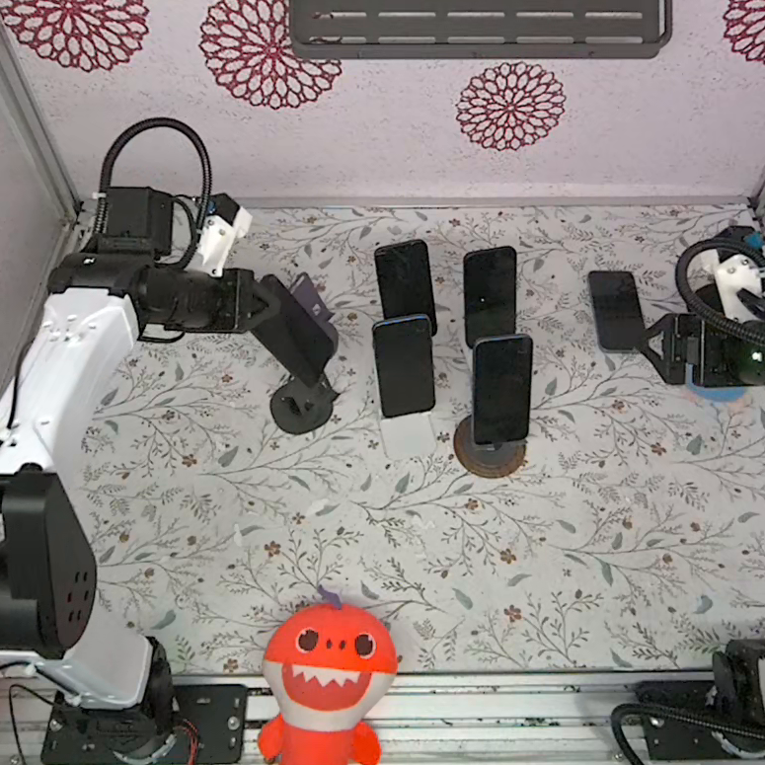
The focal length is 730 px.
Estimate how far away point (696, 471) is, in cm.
93.9
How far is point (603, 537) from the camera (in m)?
0.884
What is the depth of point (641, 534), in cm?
88.5
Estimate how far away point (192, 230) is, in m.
0.750
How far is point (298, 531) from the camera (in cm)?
88.6
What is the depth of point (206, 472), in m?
0.936
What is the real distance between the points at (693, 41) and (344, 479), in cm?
78.5
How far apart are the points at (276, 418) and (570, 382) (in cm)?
40.6
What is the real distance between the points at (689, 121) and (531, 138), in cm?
24.8
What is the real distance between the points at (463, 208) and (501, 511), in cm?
53.4
